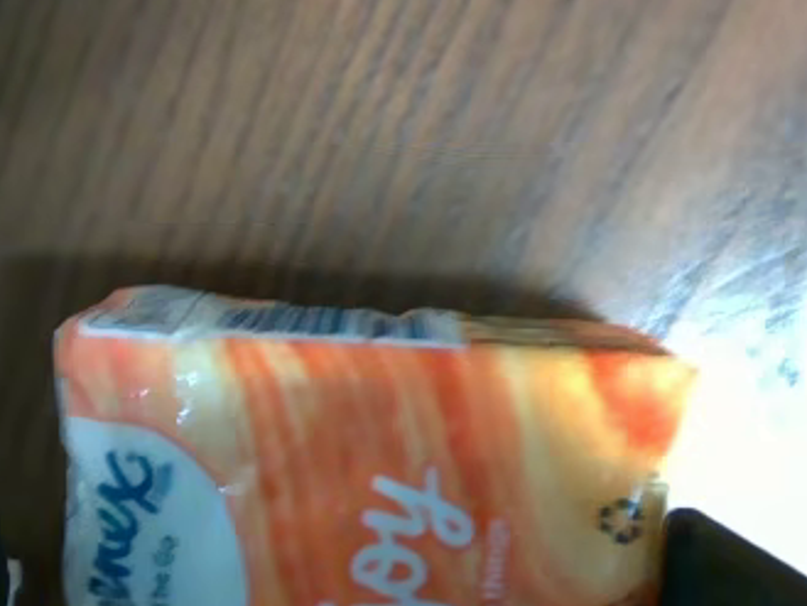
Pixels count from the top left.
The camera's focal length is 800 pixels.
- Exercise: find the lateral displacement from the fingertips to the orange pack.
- 0.6 centimeters to the right
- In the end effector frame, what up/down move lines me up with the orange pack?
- 1.1 centimeters up
